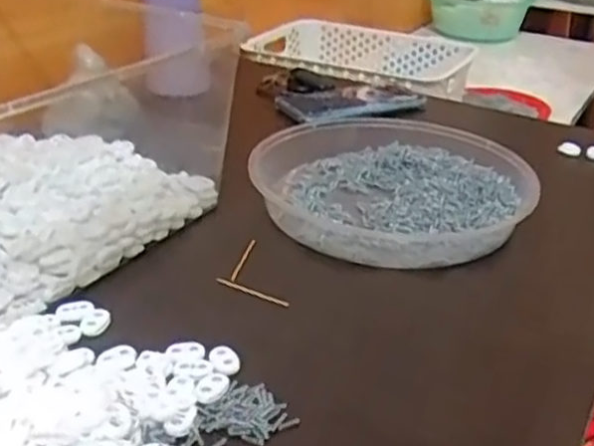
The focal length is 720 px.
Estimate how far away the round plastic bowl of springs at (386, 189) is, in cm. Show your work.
Endpoints: (252, 185), (541, 187)
Actual span ~ 24.5 cm
Apparent span = sqrt((541 - 252)**2 + (187 - 185)**2) = 289 px
Depth = focal length * actual span / apparent span = 720 * 24.5 / 289 = 61.0 cm
